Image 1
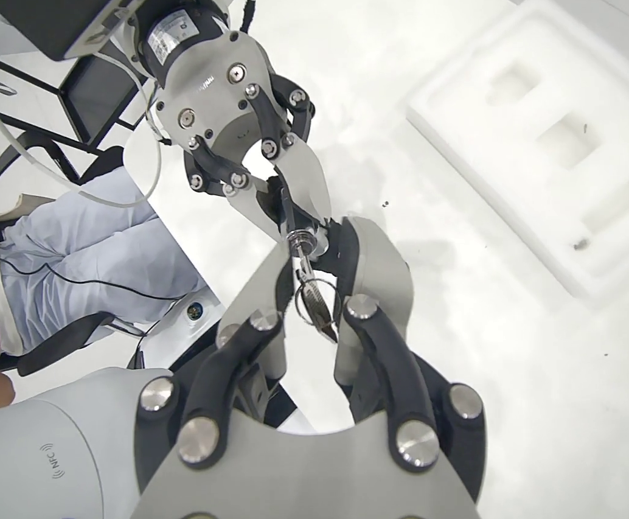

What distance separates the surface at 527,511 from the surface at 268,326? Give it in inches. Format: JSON {"result_in": 17.8}
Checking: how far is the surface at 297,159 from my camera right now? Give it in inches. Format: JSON {"result_in": 5.8}
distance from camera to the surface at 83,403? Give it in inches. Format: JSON {"result_in": 14.2}
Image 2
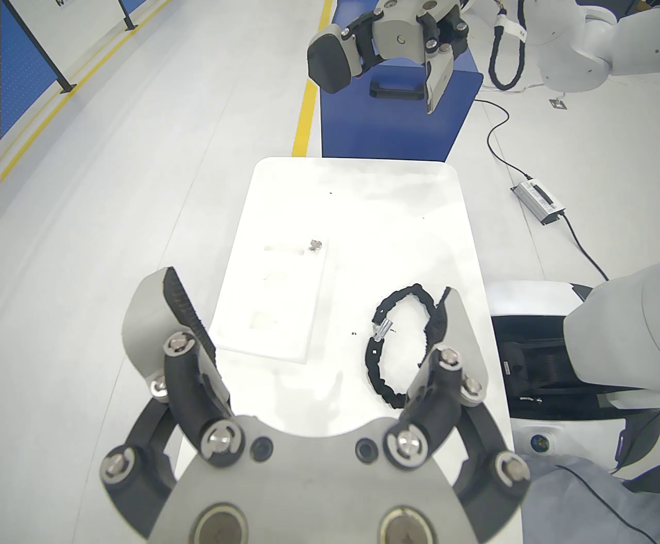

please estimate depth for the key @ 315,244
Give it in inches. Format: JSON {"result_in": 22.7}
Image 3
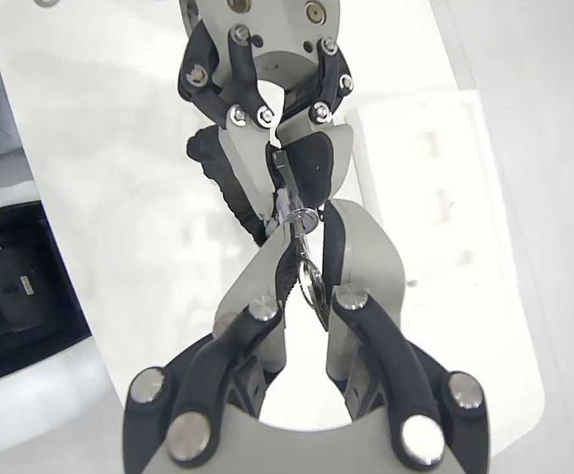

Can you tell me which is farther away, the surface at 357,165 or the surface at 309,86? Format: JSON {"result": "surface at 357,165"}
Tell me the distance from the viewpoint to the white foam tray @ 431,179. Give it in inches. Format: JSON {"result_in": 16.8}
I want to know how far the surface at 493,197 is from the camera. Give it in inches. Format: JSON {"result_in": 17.0}
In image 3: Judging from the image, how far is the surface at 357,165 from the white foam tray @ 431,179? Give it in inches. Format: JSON {"result_in": 4.4}
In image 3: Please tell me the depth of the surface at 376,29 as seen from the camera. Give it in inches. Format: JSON {"result_in": 17.2}
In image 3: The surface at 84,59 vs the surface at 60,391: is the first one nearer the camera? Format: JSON {"result": true}
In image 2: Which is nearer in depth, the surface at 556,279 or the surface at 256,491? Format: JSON {"result": "surface at 256,491"}
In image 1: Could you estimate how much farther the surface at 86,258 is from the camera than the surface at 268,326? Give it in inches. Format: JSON {"result_in": 21.9}
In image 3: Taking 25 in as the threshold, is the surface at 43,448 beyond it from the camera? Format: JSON {"result": true}
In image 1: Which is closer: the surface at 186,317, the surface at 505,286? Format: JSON {"result": "surface at 505,286"}
